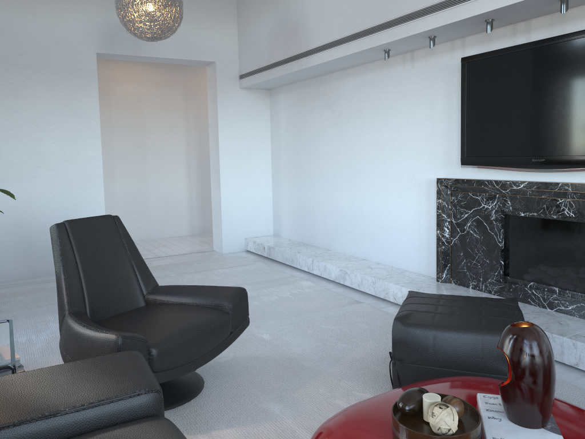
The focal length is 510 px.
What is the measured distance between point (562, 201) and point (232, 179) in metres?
3.71

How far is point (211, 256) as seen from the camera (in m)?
5.66

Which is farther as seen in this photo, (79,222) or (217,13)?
(217,13)

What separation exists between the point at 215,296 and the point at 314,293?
5.30 ft

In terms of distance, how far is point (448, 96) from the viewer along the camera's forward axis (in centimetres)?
364

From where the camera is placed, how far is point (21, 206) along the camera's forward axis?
15.7ft

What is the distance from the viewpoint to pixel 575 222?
9.50ft

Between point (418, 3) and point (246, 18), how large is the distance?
2.69 m

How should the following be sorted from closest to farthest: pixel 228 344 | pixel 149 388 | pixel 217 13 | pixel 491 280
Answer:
pixel 149 388 < pixel 228 344 < pixel 491 280 < pixel 217 13

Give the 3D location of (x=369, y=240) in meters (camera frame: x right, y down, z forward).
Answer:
(0.69, 0.37, 4.53)

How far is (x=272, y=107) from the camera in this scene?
598cm

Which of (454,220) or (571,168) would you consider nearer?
(571,168)

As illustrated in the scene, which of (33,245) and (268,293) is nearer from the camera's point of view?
(268,293)

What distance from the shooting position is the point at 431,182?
3837 millimetres

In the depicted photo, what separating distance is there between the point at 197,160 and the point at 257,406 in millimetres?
5407

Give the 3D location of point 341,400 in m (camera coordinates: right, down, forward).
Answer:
(0.22, 0.91, 2.28)

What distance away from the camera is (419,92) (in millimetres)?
3887

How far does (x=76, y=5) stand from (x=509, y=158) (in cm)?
421

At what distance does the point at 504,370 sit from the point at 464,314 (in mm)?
292

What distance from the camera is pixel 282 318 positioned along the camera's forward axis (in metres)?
3.44

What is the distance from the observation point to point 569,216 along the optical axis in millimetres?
2916

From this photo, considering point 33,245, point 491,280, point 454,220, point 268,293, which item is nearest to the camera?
point 491,280

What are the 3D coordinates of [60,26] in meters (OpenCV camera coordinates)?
(-2.22, -1.66, 4.86)
